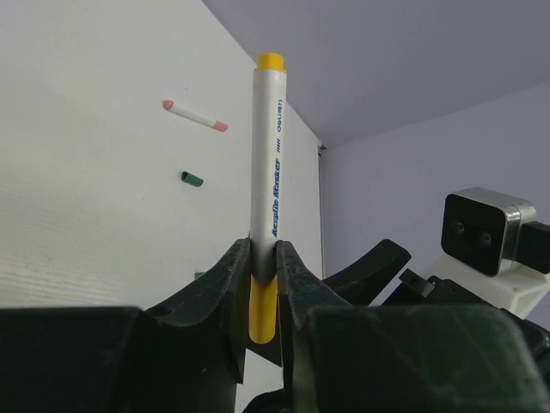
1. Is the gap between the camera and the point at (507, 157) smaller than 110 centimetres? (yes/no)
yes
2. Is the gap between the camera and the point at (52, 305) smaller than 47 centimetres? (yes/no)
yes
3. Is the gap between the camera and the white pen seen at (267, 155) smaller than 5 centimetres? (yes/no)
no
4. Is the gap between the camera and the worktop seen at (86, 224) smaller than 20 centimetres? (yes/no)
no
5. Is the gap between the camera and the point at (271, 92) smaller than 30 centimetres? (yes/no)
yes
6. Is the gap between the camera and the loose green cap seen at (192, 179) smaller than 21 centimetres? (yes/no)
no
